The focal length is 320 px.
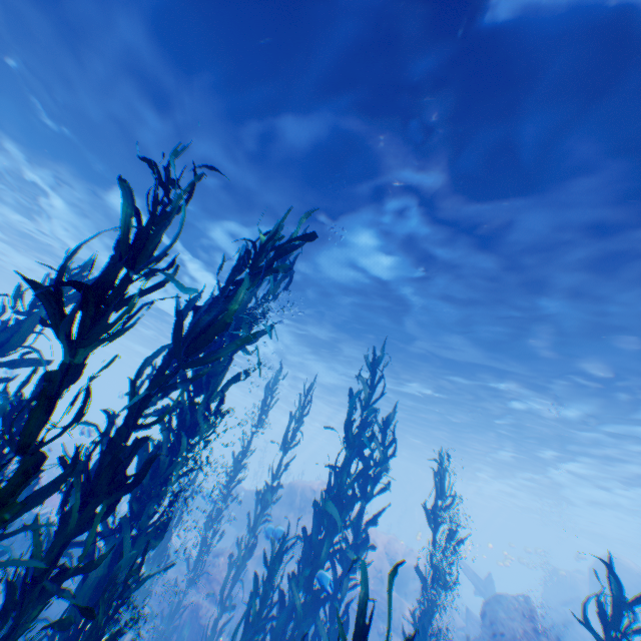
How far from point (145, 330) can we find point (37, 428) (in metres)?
36.5

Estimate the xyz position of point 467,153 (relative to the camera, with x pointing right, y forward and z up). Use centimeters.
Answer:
(317, 693, 360)

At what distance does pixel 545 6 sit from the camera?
4727mm

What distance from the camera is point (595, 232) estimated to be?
293 inches

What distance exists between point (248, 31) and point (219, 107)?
6.80 ft

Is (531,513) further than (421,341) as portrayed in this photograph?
Yes

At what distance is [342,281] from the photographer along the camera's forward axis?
1297 centimetres

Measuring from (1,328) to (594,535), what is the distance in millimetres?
69639

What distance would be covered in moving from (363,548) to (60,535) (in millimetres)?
6192

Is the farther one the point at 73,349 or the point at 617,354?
the point at 617,354

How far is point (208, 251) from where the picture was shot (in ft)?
48.4

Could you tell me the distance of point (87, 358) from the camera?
2.72 m

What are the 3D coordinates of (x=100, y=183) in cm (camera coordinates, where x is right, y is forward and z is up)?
(-894, 1304, 556)

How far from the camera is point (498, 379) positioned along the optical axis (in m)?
15.4

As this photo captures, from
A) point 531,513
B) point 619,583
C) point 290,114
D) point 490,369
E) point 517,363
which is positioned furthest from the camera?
point 531,513

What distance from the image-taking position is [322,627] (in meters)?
6.29

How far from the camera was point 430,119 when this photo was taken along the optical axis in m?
6.61

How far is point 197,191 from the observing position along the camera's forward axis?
37.0ft

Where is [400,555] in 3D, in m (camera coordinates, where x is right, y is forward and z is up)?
(4.69, 18.86, -13.82)

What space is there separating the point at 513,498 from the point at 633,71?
53.4m

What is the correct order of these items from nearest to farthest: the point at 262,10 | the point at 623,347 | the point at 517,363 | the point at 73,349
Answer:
the point at 73,349, the point at 262,10, the point at 623,347, the point at 517,363

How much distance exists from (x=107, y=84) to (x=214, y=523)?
41.0 feet

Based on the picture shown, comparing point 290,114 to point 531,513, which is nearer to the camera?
point 290,114
